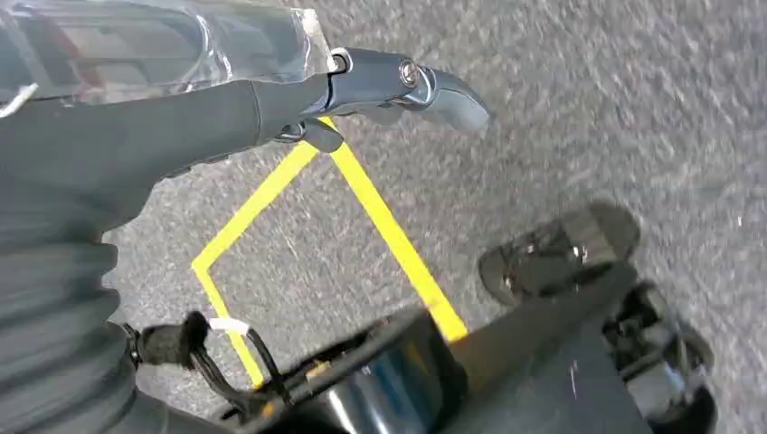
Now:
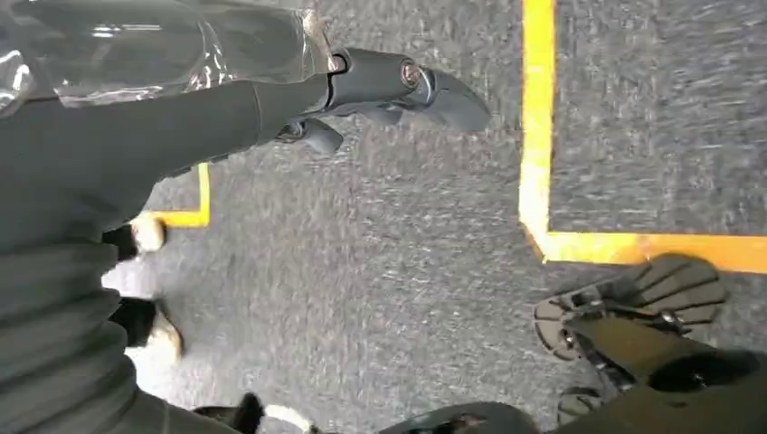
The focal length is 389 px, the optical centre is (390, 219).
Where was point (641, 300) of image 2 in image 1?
[567, 242]
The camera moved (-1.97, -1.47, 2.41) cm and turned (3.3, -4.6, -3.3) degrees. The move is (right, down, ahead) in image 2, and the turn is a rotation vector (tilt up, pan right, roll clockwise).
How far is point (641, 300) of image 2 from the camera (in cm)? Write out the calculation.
Same point in image 1: (567, 242)
Lens distortion: small
Without the rotation = (567, 242) rotated by (-3.3, 4.6, 3.3) degrees = (605, 278)
Shift in x = 605 - 641 = -36 px
Pixels from centre = 605 - 390 = 215 px
Depth = (focal length * move right - pixels from centre * move ahead) / shift = (389 * (-1.97) - 215 * 2.41) / (-36) = (-766.33 - 518.15) / (-36) = -1284.48 / (-36) = 35.7 cm
